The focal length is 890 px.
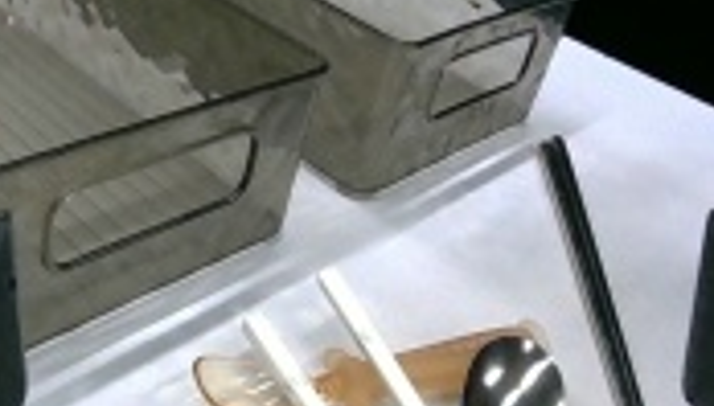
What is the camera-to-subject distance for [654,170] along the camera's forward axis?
481mm

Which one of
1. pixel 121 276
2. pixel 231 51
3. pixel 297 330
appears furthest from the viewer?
pixel 231 51

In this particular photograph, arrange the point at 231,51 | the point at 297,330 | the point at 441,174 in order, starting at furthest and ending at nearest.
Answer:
1. the point at 441,174
2. the point at 231,51
3. the point at 297,330

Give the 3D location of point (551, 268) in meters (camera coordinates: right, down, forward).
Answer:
(0.082, 0.028, 0.385)

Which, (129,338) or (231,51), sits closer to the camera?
(129,338)

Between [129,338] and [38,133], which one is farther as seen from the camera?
[38,133]

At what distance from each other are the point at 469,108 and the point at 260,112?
151mm

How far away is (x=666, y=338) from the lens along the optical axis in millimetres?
365

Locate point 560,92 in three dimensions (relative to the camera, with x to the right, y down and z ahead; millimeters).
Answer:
(118, -65, 533)

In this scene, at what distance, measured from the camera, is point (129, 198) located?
348mm

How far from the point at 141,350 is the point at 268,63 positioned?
0.386ft

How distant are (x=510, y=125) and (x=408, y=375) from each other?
0.210 meters

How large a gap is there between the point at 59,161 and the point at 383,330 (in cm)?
14.0

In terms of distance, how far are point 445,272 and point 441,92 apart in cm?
9.0

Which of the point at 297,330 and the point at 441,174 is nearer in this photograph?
the point at 297,330

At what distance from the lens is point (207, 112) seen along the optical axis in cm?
27.3

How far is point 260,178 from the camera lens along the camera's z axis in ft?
1.052

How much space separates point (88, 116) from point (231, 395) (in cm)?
16.5

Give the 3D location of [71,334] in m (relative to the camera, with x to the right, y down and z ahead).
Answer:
(-0.094, 0.043, 0.285)

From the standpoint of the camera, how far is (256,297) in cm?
32.4

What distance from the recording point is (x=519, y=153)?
460 mm

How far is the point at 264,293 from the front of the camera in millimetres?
327

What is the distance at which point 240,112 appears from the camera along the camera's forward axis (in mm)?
288
